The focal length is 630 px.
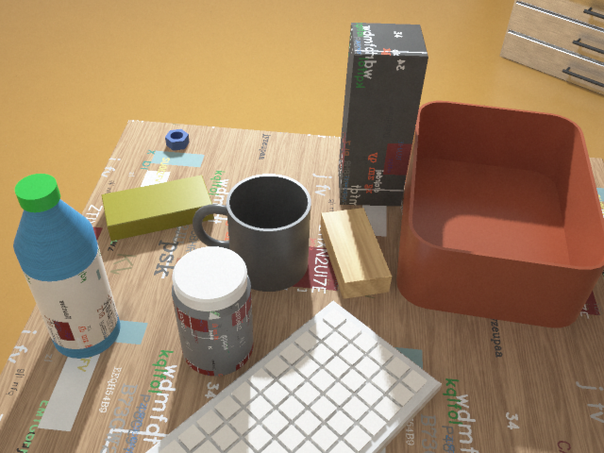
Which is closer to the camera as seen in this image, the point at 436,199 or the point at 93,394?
the point at 93,394

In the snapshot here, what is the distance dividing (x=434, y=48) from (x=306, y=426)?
1946 mm

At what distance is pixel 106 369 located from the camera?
573 mm

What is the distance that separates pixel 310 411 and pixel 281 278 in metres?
0.145

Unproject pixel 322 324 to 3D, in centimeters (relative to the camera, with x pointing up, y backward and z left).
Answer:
(-9.2, -59.5, -1.9)

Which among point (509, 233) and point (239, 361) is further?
point (509, 233)

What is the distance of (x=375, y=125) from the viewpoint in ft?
2.159

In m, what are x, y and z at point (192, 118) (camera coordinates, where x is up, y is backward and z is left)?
(0.324, -1.897, 0.326)

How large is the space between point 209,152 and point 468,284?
1.223 feet

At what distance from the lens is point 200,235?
643mm

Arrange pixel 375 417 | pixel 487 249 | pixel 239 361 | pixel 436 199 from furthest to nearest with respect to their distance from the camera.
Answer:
pixel 436 199 > pixel 487 249 > pixel 239 361 > pixel 375 417

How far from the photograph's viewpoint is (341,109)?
195.0 cm

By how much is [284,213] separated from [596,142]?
1511 mm

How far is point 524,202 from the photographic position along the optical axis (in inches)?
29.36

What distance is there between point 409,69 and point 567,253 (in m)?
0.270

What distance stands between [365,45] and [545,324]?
0.323 metres

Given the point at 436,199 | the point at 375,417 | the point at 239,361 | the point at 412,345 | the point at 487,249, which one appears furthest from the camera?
the point at 436,199

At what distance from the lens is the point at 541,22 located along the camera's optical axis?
2.040 metres

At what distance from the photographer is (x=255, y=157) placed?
79.7cm

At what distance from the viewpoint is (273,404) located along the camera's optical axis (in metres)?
0.537

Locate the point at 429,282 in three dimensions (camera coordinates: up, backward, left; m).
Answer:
(-0.054, -0.606, -0.122)

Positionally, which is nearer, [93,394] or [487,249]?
[93,394]

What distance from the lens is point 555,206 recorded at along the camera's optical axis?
74.2cm
